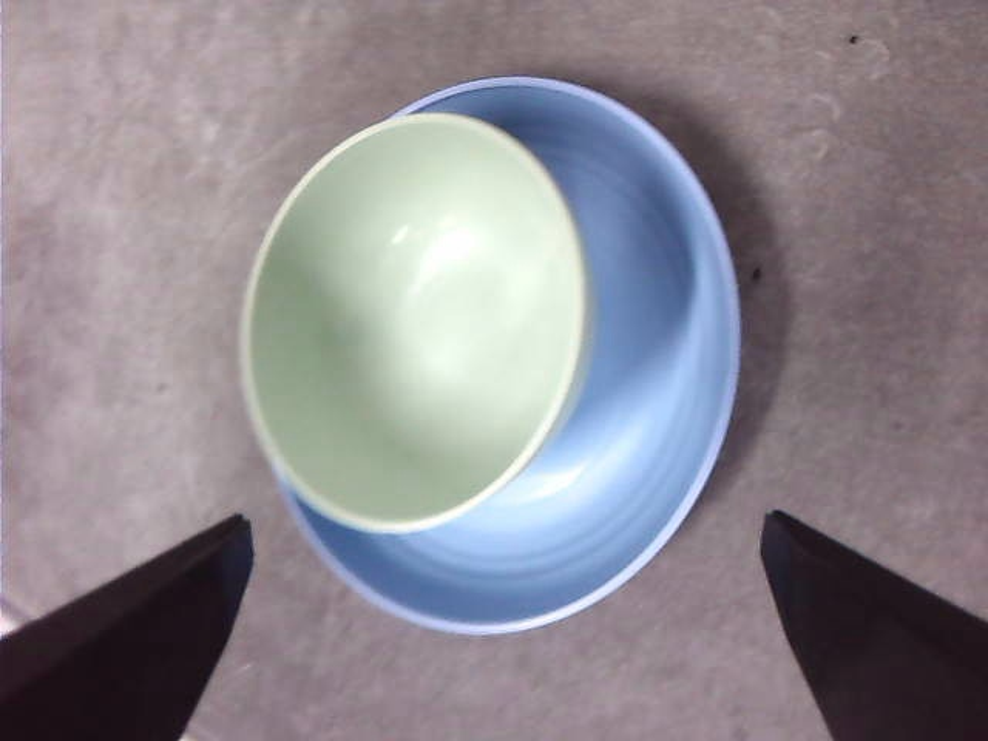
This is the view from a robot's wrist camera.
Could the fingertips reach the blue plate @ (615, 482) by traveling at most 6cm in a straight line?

no

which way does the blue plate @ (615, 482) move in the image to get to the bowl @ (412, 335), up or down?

up

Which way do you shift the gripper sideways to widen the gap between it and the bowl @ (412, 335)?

right

